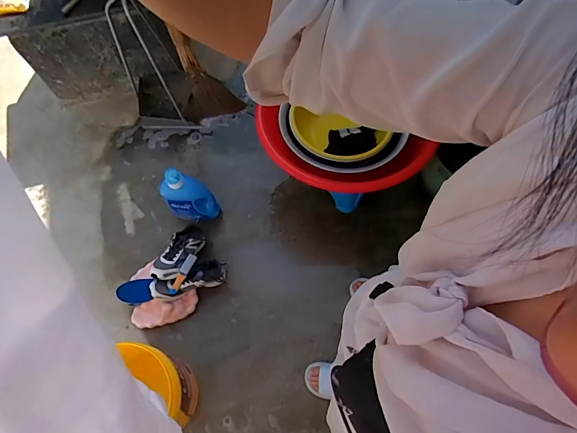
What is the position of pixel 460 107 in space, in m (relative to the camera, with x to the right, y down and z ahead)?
(0.114, -0.072, 0.238)

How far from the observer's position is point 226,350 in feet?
4.426

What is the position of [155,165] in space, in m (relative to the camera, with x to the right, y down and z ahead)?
(-0.625, -0.240, 1.698)

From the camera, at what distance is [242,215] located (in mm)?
1571

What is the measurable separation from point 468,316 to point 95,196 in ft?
5.583

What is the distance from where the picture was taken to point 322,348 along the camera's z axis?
1.327 m

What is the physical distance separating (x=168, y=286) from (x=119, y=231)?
0.424m

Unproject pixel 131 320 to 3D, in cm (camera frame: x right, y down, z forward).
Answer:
(-59.9, 39.6, 137.5)

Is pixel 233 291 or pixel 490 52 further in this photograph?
pixel 233 291

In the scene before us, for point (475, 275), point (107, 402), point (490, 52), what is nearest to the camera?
point (490, 52)

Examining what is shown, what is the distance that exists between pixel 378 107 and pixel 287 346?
122.5 centimetres

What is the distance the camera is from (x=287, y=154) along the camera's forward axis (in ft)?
3.936

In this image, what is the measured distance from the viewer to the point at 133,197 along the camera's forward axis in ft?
5.313

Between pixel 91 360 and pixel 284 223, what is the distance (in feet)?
4.207

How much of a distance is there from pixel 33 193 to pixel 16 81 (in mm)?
691

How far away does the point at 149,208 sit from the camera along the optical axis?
1.590m

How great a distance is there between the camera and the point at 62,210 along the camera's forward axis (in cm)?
163.3

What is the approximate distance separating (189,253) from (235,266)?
0.608 ft

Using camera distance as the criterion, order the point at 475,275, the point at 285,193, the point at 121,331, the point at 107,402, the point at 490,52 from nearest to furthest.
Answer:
the point at 490,52 → the point at 475,275 → the point at 107,402 → the point at 121,331 → the point at 285,193

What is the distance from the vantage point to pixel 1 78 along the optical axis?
181.5 cm

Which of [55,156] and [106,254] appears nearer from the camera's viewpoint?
[106,254]

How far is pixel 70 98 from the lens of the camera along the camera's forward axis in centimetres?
173.2

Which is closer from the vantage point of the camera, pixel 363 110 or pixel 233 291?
pixel 363 110
